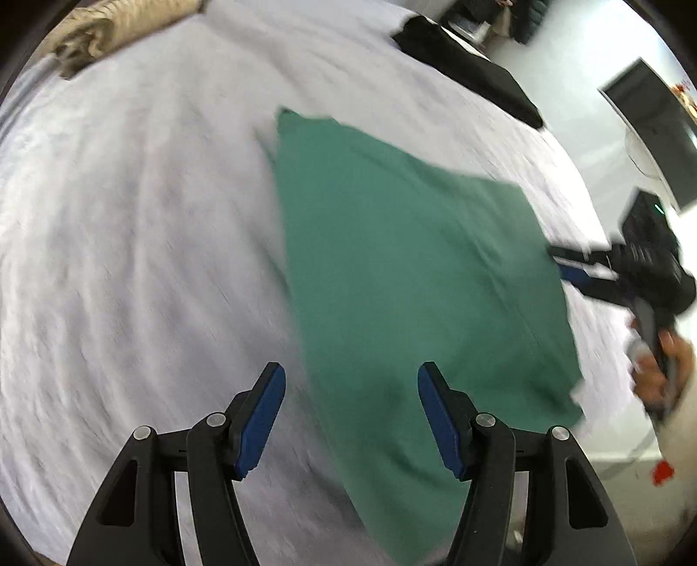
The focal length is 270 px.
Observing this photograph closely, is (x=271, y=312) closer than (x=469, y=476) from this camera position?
No

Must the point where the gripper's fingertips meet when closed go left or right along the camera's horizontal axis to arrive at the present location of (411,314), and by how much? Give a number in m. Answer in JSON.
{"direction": "right", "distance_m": 0.046}

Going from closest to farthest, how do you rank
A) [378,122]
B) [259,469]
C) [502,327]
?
[259,469]
[502,327]
[378,122]

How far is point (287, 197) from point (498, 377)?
0.236 metres

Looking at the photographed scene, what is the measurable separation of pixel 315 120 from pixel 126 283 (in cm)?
23.1

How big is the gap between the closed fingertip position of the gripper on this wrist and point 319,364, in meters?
0.056

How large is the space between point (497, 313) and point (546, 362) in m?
0.084

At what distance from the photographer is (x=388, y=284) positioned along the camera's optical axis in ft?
0.644

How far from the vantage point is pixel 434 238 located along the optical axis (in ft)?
0.717

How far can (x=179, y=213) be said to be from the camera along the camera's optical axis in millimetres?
195

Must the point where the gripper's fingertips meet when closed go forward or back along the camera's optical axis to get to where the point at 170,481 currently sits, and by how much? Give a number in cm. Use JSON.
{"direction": "back", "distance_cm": 7.3}

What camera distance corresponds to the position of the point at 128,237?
0.174 meters

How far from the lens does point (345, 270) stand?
195mm

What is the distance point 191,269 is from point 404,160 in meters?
0.213

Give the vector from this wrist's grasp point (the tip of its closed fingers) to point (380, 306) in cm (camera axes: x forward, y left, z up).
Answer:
(6.1, -2.2, 2.8)

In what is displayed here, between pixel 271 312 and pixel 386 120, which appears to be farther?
pixel 386 120

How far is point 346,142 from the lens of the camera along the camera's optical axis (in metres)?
0.221

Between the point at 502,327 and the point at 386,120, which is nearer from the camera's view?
the point at 502,327

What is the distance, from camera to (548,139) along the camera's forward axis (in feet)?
1.713

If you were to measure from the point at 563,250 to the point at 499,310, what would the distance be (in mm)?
91

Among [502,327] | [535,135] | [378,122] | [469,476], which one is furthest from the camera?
[535,135]

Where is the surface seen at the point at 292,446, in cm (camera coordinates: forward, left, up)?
(16.7, 4.0, -10.6)

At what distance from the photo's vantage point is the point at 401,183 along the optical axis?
22.3 centimetres

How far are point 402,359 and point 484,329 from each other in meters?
0.082

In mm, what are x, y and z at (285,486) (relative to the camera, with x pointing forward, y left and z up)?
(156, 46, -137)

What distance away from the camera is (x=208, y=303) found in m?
0.181

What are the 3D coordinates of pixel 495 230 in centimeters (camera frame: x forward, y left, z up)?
(24.3, -15.1, 6.8)
